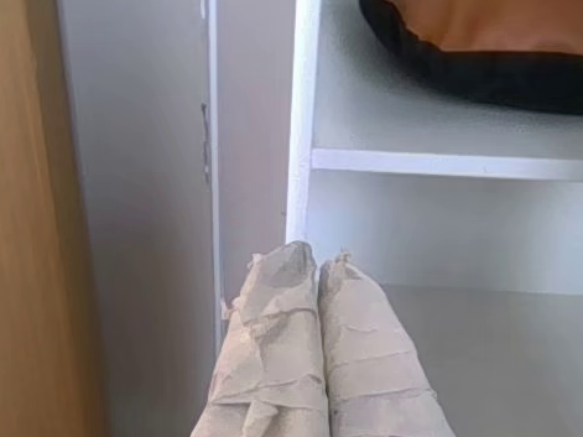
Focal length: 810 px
Q1. Looking at this photo, what's the depth of point column 98, row 385?
A1. 51.8 cm

Q2. I'd like to know which is nearer the camera: point column 525, row 146 or point column 561, row 217.
A2. Point column 525, row 146

Q3. hey which is further back, point column 358, row 234 or point column 576, row 422
A3. Point column 358, row 234

Q4. Camera-to-point column 509, row 130 range?
A4. 68.7 cm

